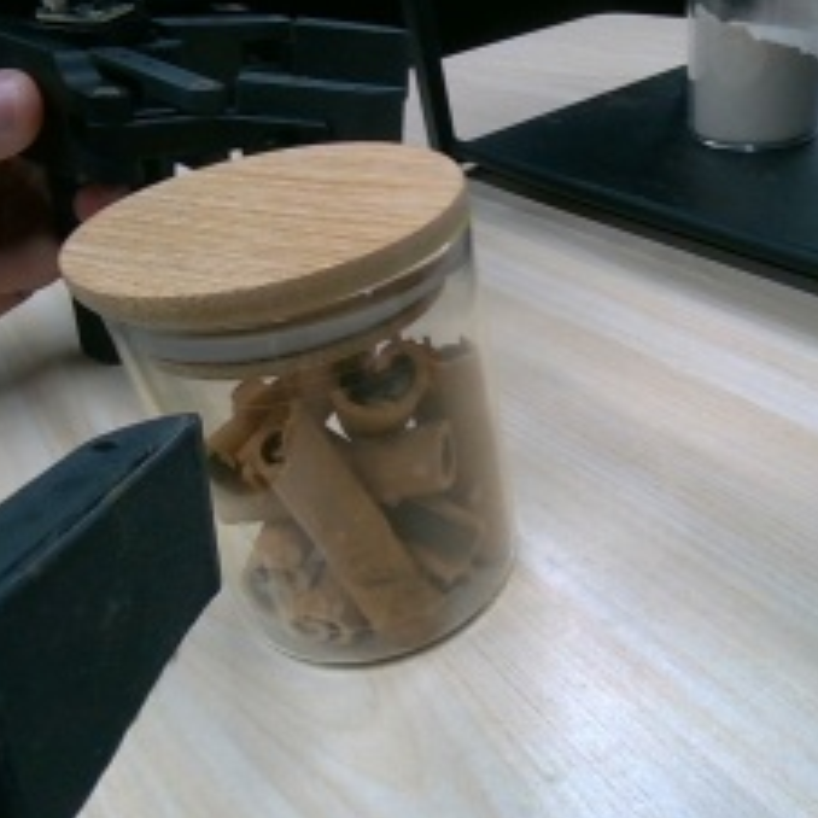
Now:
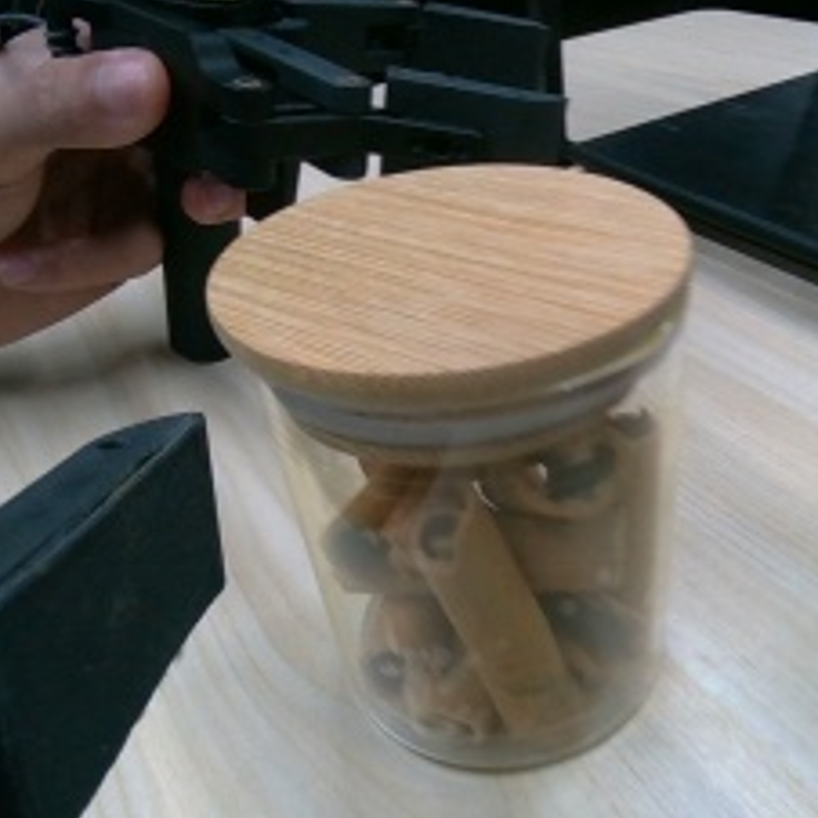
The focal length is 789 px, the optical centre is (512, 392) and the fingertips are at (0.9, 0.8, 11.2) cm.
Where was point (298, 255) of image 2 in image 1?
[141, 223]
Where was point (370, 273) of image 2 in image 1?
[197, 230]
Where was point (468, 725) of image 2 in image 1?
[333, 623]
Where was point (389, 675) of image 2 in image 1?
[263, 589]
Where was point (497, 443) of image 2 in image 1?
[304, 353]
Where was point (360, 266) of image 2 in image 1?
[190, 226]
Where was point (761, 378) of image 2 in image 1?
[620, 330]
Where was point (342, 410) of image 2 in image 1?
[165, 334]
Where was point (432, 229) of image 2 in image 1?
[256, 195]
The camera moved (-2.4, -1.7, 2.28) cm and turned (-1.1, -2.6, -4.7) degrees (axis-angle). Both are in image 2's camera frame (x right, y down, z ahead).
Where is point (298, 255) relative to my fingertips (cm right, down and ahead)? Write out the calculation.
In image 1: (141, 223)
Lens distortion: small
Without the rotation = (141, 223) rotated by (1.1, 2.6, 4.7) degrees = (198, 183)
Disparity in x = 198 - 298 = -100 px
Pixels from centre = 198 - 512 = -314 px
Depth = (focal length · move right - pixels from centre · move ahead) / disparity = (789 · (-2.4) - (-314) · 2.28) / (-100) = (-1893.6 - (-715.92)) / (-100) = -1177.68 / (-100) = 11.8 cm
Right of the camera = (x - centre x) · depth / focal length = (298 - 512) · 11.8 / 789 = -3.2 cm
Down from the camera = (y - centre y) · depth / focal length = (255 - 392) · 11.8 / 789 = -2.0 cm
Offset = (right, down, depth) - fingertips = (-3.2, -2.0, 11.8) - (0.9, 0.8, 11.2) = (-4.1, -2.8, 0.6) cm
Is that point where the fingertips would close? no
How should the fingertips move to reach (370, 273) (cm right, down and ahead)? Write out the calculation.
In image 1: (197, 230)
Lens distortion: small
Without the rotation = (197, 230) rotated by (1.1, 2.6, 4.7) degrees = (251, 193)
Disparity in x = 251 - 370 = -119 px
Pixels from centre = 251 - 512 = -261 px
Depth = (focal length · move right - pixels from centre · move ahead) / disparity = (789 · (-2.4) - (-261) · 2.28) / (-119) = (-1893.6 - (-595.08)) / (-119) = -1298.52 / (-119) = 10.9 cm
Right of the camera = (x - centre x) · depth / focal length = (370 - 512) · 10.9 / 789 = -2.0 cm
Down from the camera = (y - centre y) · depth / focal length = (273 - 392) · 10.9 / 789 = -1.6 cm
Offset = (right, down, depth) - fingertips = (-2.0, -1.6, 10.9) - (0.9, 0.8, 11.2) = (-2.9, -2.4, -0.3) cm
Is that point where the fingertips would close? no
